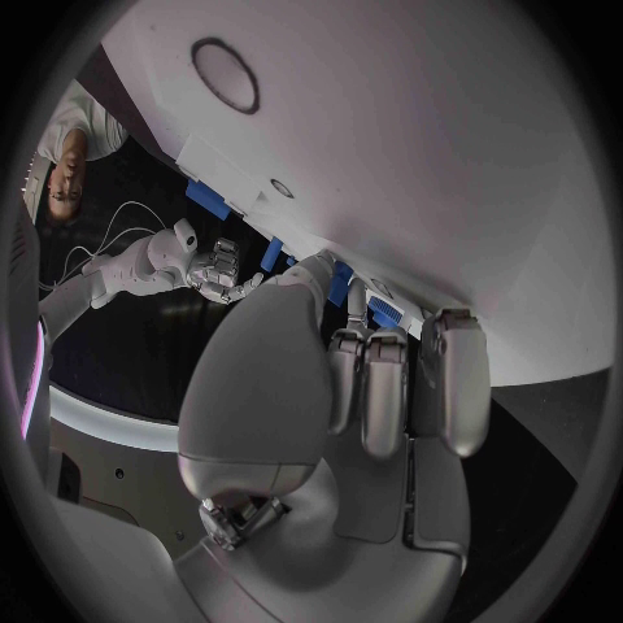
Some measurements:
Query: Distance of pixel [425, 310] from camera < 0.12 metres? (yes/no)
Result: Yes.
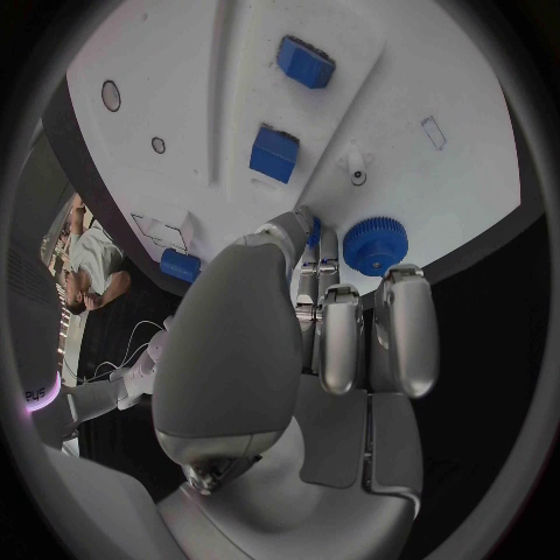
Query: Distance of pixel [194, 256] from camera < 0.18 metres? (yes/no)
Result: No.
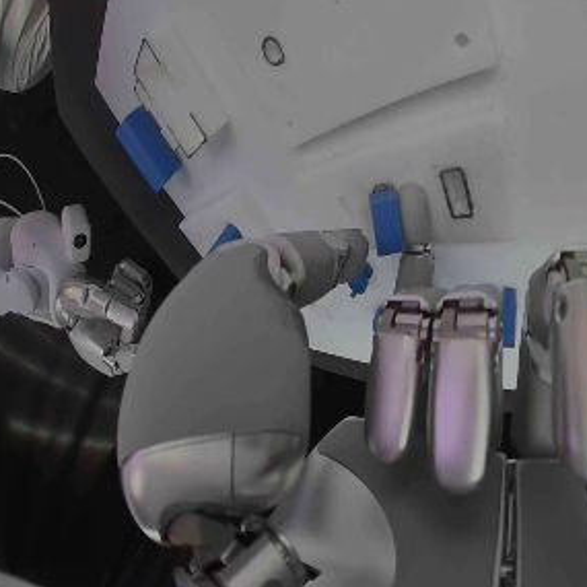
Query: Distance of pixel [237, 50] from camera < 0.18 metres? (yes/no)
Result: Yes.
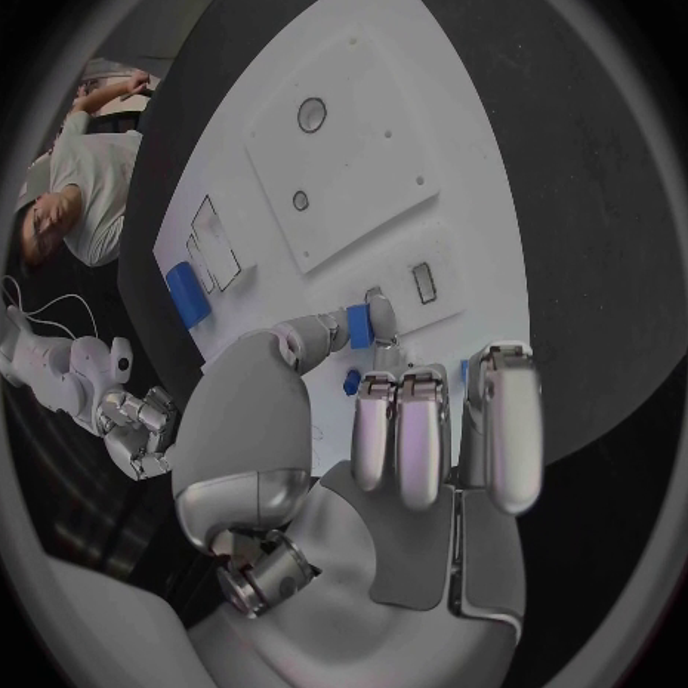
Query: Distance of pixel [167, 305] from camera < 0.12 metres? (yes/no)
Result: No.
